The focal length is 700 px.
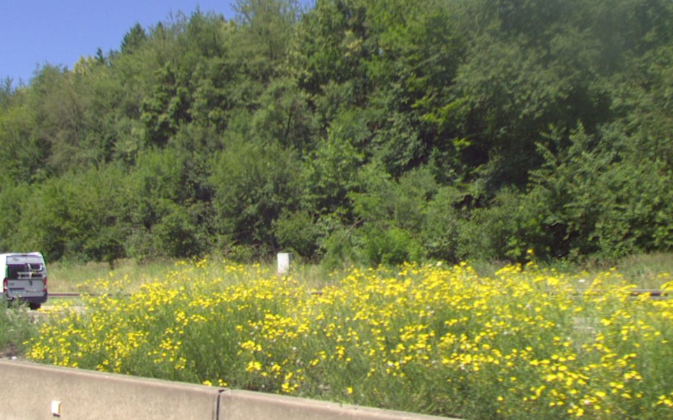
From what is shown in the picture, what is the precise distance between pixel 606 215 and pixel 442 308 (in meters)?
26.7

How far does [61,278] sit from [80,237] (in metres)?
24.5

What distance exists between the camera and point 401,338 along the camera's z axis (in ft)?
13.1

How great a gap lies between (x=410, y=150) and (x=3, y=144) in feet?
169

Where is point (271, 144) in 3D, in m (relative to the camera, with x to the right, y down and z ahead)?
(-4.16, -3.99, 44.31)

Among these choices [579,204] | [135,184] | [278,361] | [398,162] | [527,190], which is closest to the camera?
[278,361]

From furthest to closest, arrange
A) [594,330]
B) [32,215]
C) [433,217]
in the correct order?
[32,215] > [433,217] > [594,330]

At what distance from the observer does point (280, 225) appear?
36.8 m

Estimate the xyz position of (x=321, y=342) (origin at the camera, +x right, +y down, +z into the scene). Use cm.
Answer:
(-10, 88, 470)

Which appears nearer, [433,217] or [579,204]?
[579,204]

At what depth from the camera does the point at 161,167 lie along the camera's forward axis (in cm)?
4958

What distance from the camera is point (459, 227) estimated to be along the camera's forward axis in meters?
30.6

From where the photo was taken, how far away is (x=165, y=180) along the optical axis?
48.0m

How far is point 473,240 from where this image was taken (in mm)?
30796

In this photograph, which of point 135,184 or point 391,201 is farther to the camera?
point 135,184

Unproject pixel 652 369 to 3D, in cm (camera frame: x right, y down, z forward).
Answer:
(127, 63, 292)

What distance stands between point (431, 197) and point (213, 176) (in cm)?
1522

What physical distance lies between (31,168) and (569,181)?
6221 centimetres

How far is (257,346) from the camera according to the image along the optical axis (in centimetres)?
436

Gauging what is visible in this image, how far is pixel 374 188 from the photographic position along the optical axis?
1507 inches

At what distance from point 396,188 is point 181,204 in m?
15.6

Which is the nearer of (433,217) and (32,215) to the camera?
(433,217)

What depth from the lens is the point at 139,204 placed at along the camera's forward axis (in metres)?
48.4
